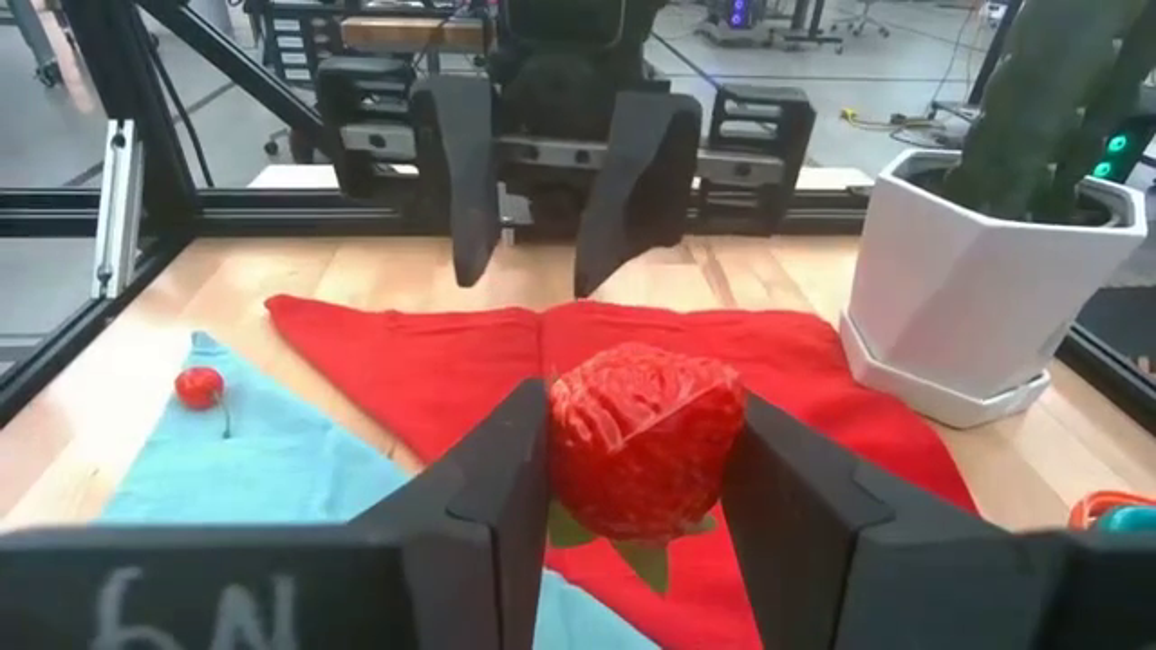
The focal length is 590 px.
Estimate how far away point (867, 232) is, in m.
0.378
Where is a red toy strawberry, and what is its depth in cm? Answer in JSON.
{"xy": [642, 434], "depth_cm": 8.7}
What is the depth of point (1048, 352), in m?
0.357
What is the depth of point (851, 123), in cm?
379.5
